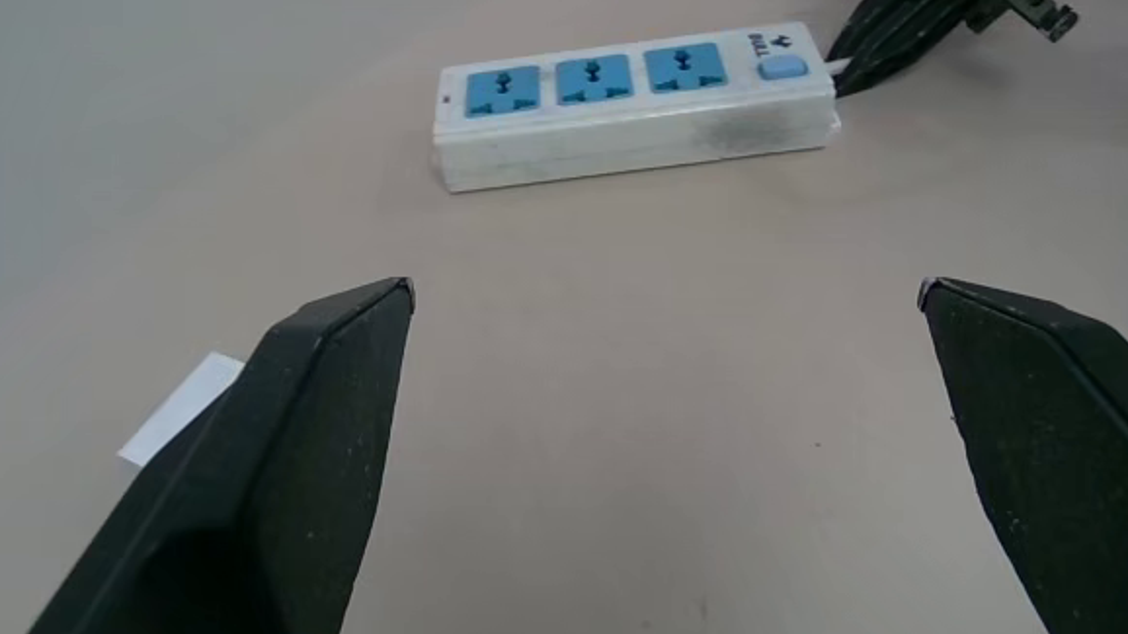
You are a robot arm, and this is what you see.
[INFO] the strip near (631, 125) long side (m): 0.167
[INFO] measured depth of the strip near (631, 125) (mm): 326
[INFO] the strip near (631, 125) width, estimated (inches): 2.2
